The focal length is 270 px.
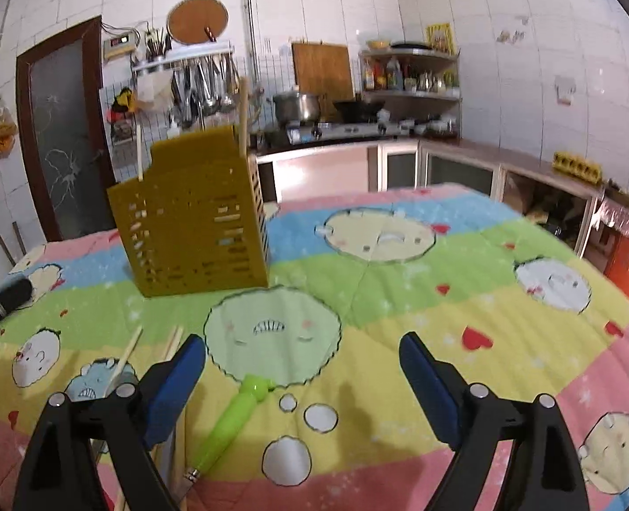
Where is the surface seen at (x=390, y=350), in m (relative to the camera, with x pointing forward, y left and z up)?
(0.183, -0.056, -0.069)

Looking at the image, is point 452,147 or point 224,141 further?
point 452,147

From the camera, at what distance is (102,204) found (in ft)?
4.08

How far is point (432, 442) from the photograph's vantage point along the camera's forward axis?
117 mm

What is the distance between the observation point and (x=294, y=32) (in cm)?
132.6

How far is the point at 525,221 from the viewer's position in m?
0.31

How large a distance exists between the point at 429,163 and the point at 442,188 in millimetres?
1127

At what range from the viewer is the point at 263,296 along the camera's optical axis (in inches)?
9.88

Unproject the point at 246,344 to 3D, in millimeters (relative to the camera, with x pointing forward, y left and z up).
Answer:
(198, 52, -69)

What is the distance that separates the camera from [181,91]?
1163 millimetres

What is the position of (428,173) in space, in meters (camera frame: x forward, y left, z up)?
(1.455, -0.680, 0.485)

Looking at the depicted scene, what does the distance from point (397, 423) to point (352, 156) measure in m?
1.35

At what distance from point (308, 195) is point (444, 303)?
1146mm

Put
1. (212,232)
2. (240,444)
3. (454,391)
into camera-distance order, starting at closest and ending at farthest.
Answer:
(454,391) < (240,444) < (212,232)

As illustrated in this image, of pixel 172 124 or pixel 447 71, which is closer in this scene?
pixel 172 124

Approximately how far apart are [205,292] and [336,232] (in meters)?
0.18

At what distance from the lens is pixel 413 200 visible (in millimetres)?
424

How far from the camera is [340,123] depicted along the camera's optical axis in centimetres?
142.3

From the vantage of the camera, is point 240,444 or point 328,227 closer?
point 240,444

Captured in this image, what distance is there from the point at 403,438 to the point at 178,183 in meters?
0.26

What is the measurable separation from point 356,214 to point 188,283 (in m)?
0.24

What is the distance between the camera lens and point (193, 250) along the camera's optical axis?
244 millimetres

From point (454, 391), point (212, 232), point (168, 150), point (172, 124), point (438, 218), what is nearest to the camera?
point (454, 391)
